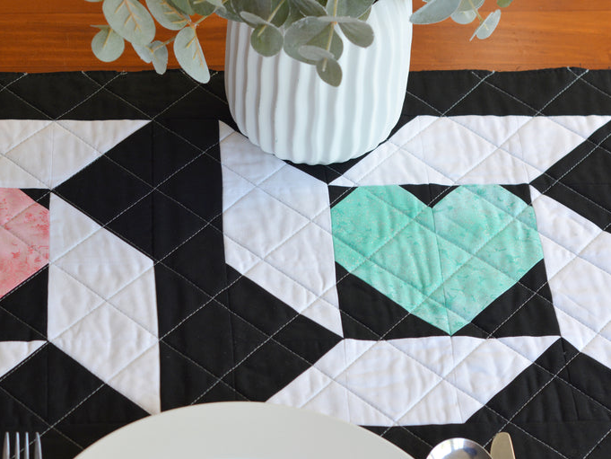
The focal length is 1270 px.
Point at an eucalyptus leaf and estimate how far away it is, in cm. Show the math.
Position in the image: (191, 54)
Opposite edges: (181, 30), (202, 81)
Span in the image = sqrt((202 - 181)**2 + (81 - 30)**2) = 55 px
True span ~ 3.5 cm
Depth = focal length * true span / span in the image = 1270 * 3.5 / 55 = 80.8 cm
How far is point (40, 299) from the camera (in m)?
0.918
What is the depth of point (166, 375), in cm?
88.5
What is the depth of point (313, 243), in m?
0.944
